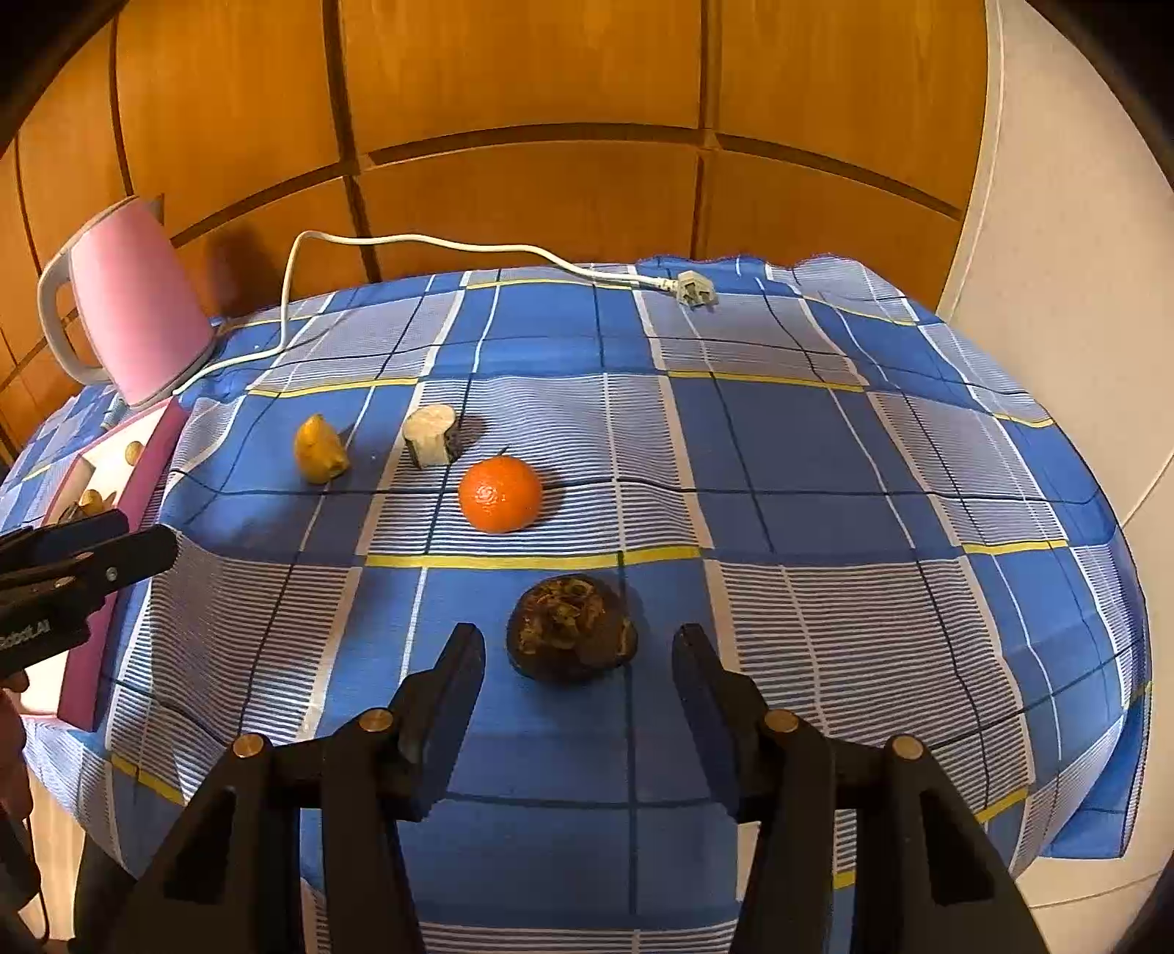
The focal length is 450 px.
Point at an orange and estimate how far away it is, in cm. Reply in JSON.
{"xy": [499, 492], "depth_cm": 19.6}
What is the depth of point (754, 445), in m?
0.255
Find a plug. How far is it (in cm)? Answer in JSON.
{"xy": [695, 289], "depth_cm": 36.0}
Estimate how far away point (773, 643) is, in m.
0.170
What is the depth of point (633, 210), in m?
0.402
